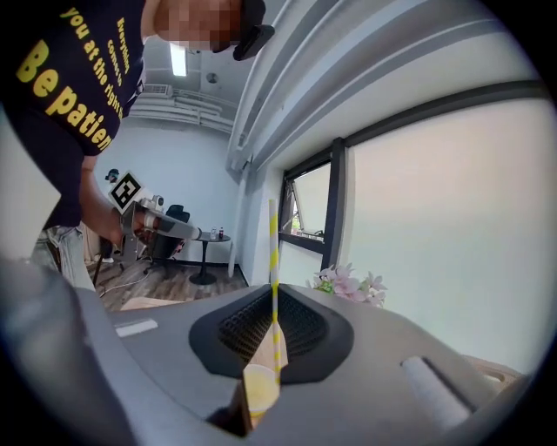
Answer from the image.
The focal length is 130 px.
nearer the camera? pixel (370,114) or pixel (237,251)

Depth-wise, of pixel (370,114) and pixel (237,251), the nearer is pixel (370,114).

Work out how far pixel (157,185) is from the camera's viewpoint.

The depth of pixel (157,185) is 6.2 feet.

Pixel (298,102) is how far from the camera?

The estimated depth of pixel (298,102) from the camera is 2.8 feet.

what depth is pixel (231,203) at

From the look of it, pixel (231,203) is 8.1 feet from the camera.

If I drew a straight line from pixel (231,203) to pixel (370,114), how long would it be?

The vector from pixel (231,203) to pixel (370,114) has a length of 8.0 feet.

